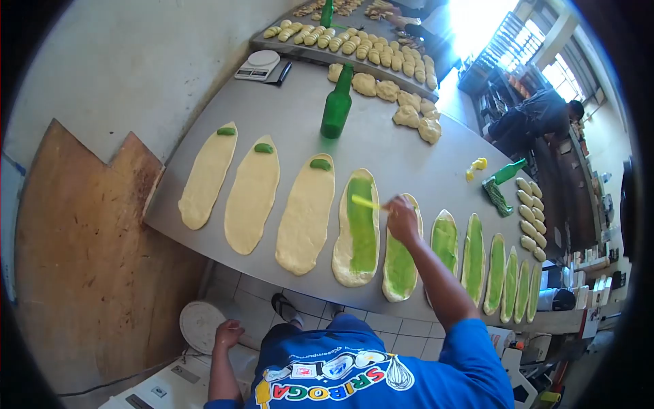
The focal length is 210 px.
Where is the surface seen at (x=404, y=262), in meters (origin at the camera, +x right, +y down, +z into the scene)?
(0.257, 0.158, 0.571)

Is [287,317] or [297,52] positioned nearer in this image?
[297,52]

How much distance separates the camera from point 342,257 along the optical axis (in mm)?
556

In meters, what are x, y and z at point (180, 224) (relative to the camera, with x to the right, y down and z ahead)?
(-0.436, 0.048, 0.557)

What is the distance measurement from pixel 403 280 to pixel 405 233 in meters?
0.183

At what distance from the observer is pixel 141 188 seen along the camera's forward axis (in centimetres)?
48.2

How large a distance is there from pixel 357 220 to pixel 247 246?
0.315 meters

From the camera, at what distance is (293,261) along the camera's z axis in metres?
0.533

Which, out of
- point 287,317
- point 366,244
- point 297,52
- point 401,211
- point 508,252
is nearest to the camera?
point 401,211

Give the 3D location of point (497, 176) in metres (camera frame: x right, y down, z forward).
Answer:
(0.859, -0.157, 0.714)

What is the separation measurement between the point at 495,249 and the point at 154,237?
1401 millimetres

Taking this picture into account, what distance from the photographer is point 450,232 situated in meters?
0.623

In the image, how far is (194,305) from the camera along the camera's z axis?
2.992 ft

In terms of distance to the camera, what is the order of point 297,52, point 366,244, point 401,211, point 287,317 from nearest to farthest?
point 401,211
point 366,244
point 297,52
point 287,317

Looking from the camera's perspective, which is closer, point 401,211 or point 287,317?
point 401,211

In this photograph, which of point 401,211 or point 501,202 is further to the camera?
point 501,202

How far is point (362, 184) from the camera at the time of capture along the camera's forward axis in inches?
24.41

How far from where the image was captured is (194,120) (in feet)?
2.165

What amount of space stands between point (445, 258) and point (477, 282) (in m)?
0.218

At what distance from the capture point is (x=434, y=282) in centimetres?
37.6

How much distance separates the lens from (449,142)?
74.1 cm

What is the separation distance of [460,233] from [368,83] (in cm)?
71.6

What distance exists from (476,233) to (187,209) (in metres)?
1.022
